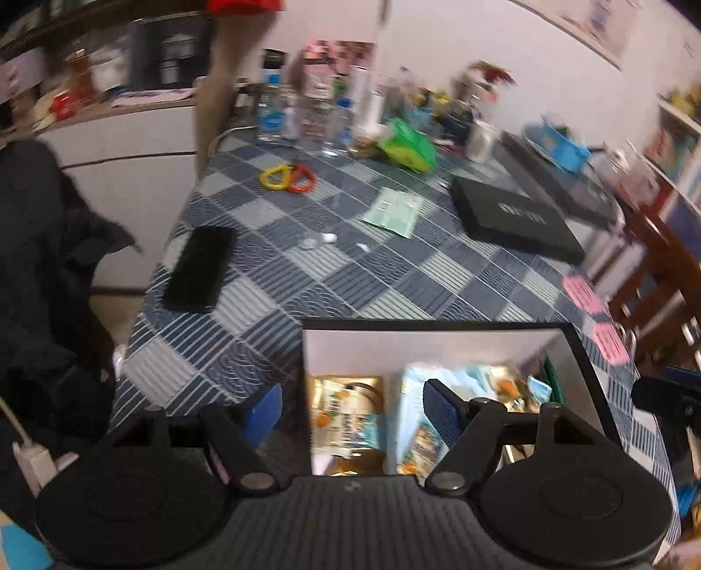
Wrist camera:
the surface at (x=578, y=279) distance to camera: 61.1 centimetres
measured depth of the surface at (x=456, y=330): 30.4 centimetres
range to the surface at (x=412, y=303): 46.4 centimetres
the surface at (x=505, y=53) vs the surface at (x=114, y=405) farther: The surface at (x=505, y=53)
